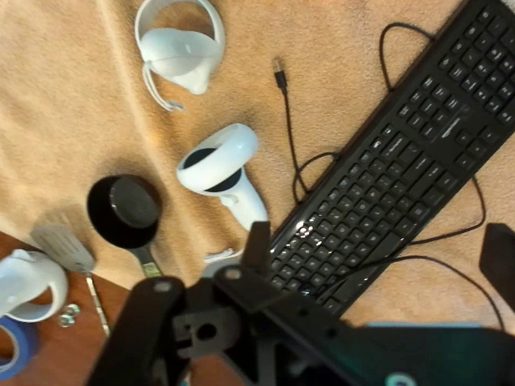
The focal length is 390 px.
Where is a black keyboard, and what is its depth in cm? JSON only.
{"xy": [475, 84], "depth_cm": 42.3}
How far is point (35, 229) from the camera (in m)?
0.503
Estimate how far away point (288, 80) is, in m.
0.445
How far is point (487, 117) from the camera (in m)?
0.437
